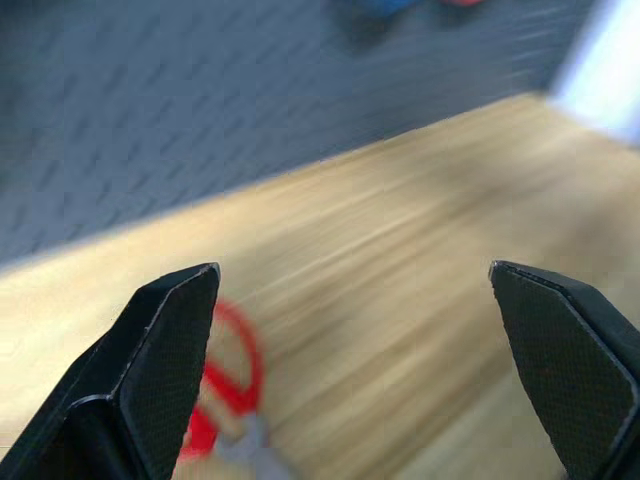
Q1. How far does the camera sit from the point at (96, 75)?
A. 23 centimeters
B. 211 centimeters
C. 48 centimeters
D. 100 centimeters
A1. A.

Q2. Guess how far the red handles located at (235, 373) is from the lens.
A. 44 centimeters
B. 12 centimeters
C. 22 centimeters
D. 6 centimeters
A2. C.

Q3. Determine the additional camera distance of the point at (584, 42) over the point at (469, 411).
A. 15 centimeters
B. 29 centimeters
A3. B.

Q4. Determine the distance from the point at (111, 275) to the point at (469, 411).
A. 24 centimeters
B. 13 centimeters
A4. A.

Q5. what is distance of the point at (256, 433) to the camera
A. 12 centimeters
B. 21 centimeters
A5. B.

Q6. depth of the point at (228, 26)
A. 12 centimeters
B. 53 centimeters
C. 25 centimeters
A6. C.

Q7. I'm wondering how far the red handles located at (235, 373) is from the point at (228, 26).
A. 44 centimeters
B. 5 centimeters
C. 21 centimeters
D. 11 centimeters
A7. C.

